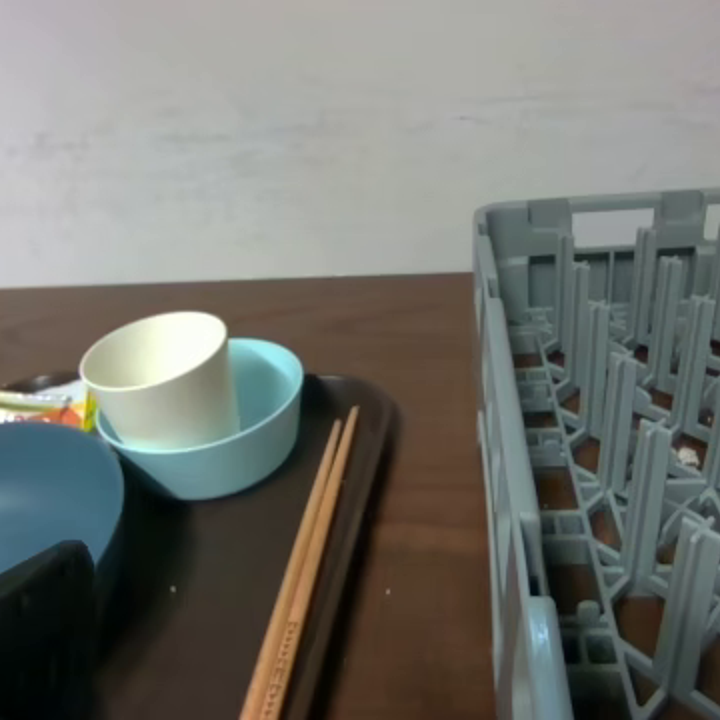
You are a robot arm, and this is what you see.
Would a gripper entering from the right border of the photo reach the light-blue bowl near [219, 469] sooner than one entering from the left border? No.
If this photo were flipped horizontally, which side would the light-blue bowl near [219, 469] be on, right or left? Right.
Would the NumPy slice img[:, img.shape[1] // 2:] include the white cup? No.
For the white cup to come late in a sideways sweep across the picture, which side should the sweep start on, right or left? Right.
